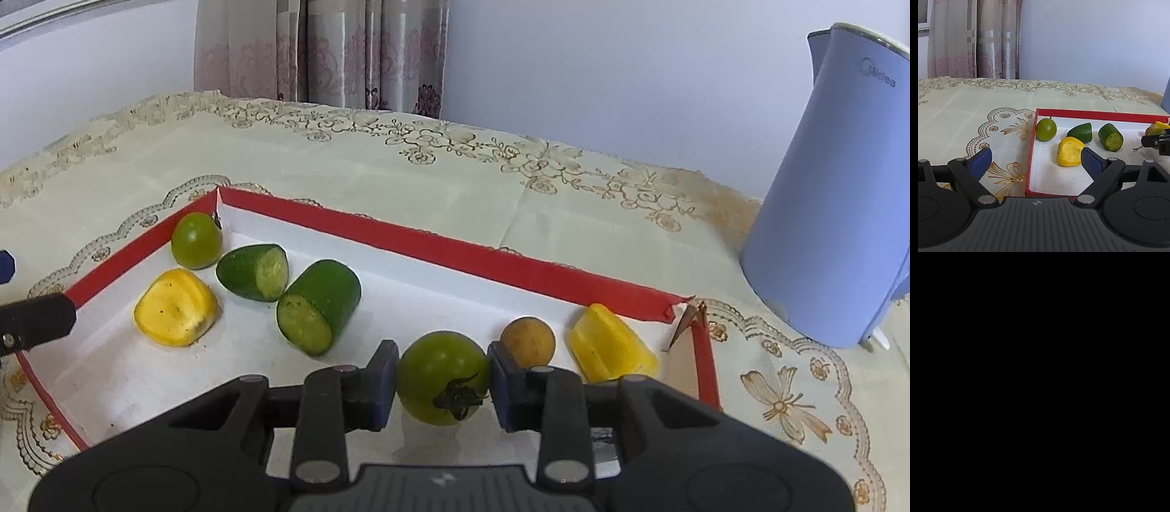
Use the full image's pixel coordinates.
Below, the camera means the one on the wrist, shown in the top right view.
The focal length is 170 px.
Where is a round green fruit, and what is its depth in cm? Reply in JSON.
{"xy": [1046, 129], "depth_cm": 25.9}
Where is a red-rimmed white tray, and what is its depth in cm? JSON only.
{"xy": [1083, 114], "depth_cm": 30.8}
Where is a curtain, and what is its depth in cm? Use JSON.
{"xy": [974, 20], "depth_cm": 72.0}
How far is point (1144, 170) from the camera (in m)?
0.07
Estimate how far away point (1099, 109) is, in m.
0.40
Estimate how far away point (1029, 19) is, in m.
1.14
